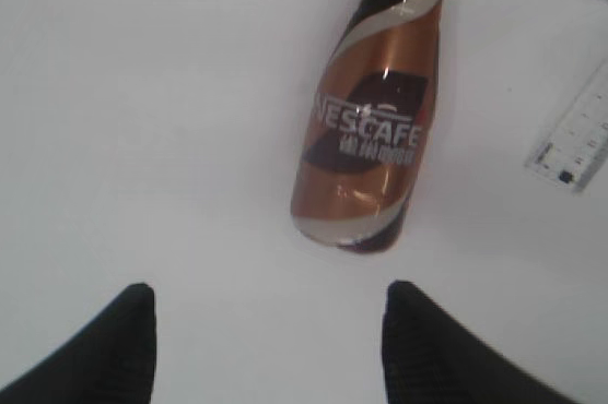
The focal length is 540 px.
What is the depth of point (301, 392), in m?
0.352
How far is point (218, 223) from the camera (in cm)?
34.0
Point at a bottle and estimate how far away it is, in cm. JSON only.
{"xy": [373, 109], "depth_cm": 23.9}
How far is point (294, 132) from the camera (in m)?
0.310
